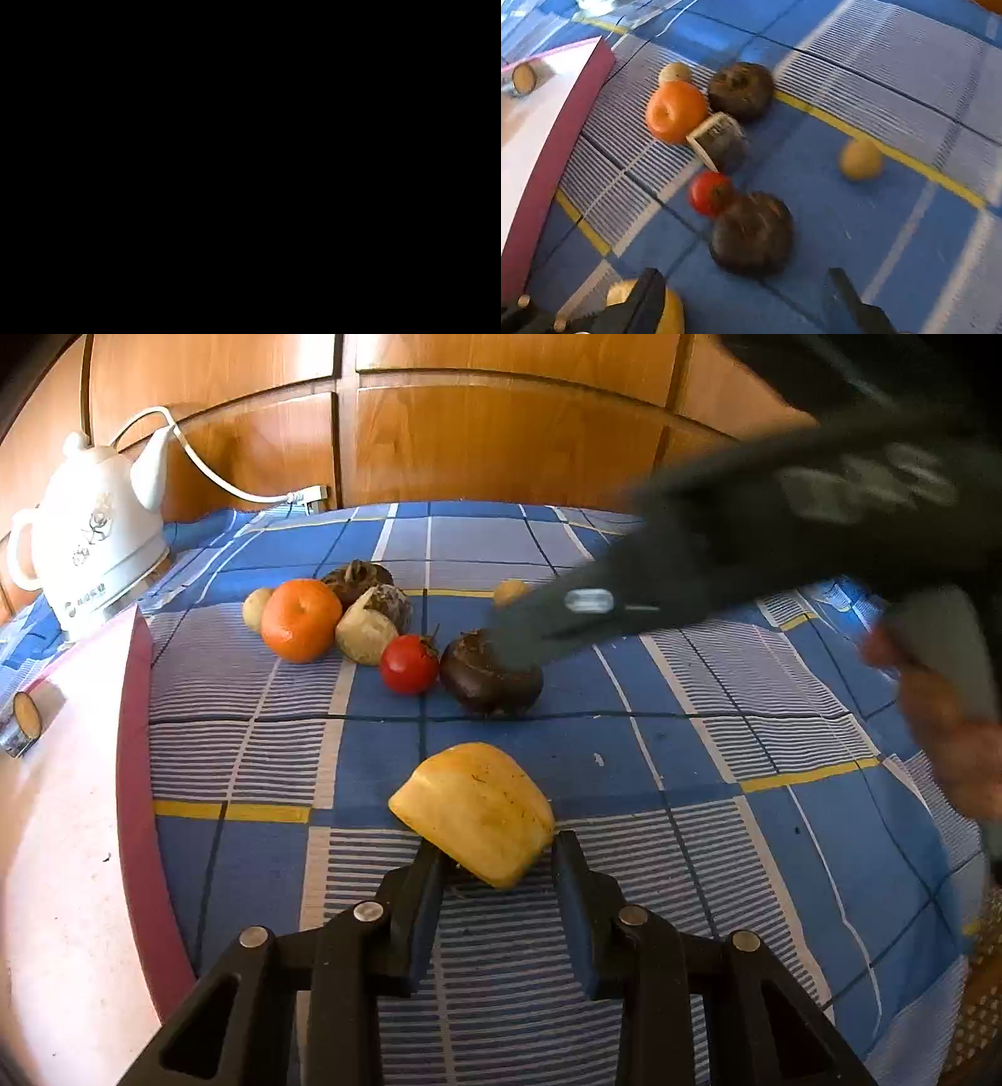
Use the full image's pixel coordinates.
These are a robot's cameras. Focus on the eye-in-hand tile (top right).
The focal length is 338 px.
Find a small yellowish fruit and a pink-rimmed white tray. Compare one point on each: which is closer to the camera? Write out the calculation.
Small yellowish fruit: at (859, 161), depth: about 18.0 cm
Pink-rimmed white tray: at (551, 152), depth: about 22.1 cm
Comparison: 18.0 < 22.1
Answer: small yellowish fruit
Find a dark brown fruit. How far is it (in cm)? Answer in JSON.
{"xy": [752, 234], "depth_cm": 16.5}
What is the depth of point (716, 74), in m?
0.228
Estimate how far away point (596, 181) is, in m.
0.226
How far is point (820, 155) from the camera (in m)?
0.204
